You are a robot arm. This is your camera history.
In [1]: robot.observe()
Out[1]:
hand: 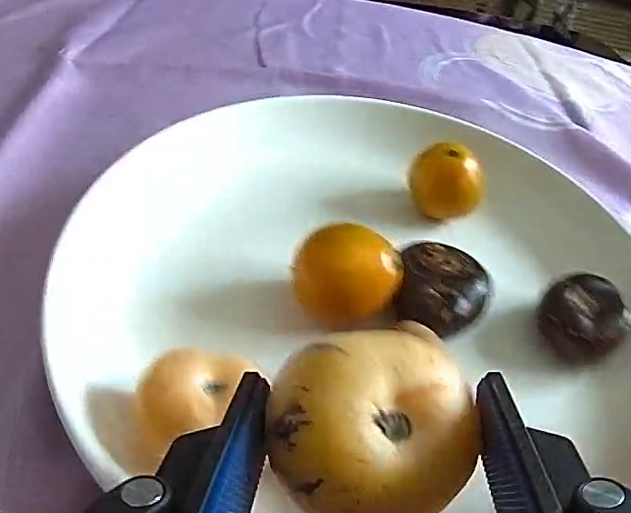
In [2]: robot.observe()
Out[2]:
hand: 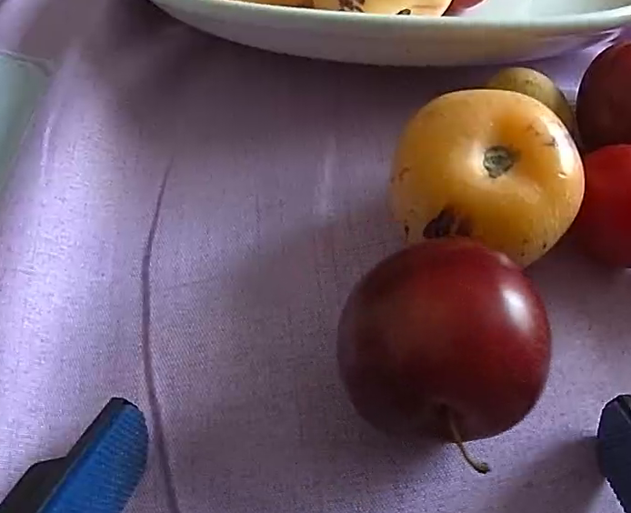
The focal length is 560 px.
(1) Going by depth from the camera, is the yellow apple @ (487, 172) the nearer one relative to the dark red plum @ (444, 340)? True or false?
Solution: False.
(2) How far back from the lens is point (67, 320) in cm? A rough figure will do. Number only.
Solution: 13
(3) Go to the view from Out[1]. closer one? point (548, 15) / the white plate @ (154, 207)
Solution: white plate @ (154, 207)
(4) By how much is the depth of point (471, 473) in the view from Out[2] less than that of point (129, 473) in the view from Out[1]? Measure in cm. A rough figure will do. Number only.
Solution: 3
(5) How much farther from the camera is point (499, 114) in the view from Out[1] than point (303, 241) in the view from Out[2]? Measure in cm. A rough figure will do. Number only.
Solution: 22
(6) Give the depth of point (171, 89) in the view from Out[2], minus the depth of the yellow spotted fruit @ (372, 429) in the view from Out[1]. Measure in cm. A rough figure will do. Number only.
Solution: 9
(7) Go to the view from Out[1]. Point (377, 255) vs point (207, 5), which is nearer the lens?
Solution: point (377, 255)
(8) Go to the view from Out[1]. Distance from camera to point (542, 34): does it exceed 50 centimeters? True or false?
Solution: True.
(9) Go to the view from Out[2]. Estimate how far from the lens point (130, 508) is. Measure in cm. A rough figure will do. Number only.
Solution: 11
